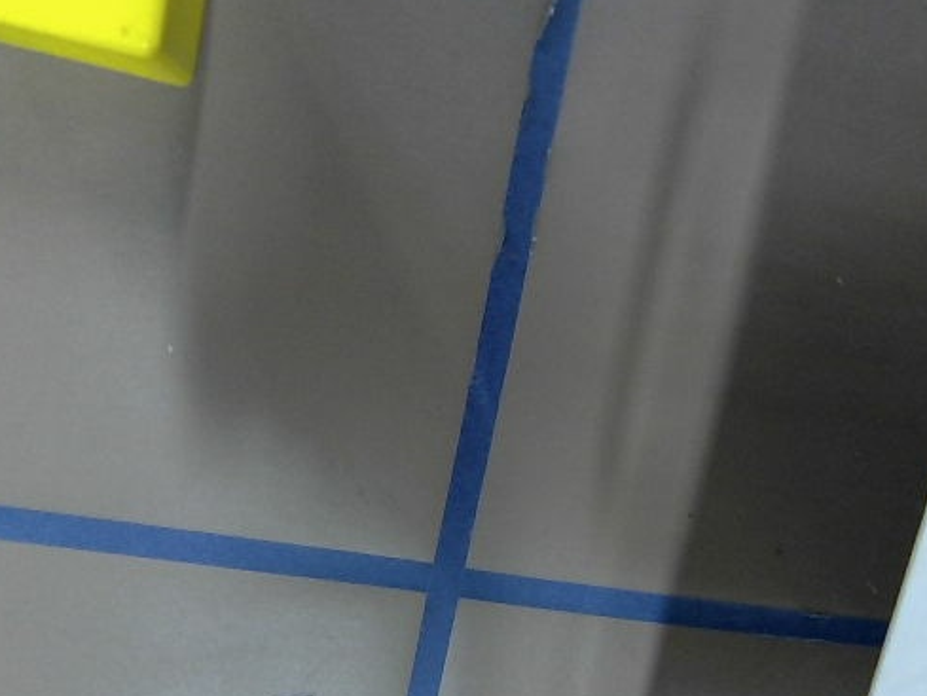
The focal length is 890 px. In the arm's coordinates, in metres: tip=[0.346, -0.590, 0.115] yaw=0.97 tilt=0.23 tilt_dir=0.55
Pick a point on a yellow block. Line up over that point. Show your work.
Yellow block: at (122, 25)
Where the gripper would land: (470, 449)
Gap right in the picture ≈ -0.074 m
Gap up in the picture ≈ 0.111 m
Picture right, in the arm's axes = (cos(yaw), sin(yaw)) = (cos(0.97), sin(0.97)) = (0.565, 0.825)
Picture up, in the arm's axes = (-sin(yaw), cos(yaw)) = (-0.825, 0.565)
Move = gap right * picture right + gap up * picture up = -0.074 * (0.565, 0.825) + 0.111 * (-0.825, 0.565) = (-0.133, 0.002) m
New position = tip + move = (0.346, -0.590) + (-0.133, 0.002) = (0.213, -0.588) m
Distance to move = sqrt((-0.133)^2 + 0.002^2) = 0.133 m
Lined up to begin with (within 0.02 m)? 0.133 >= 0.02, so no
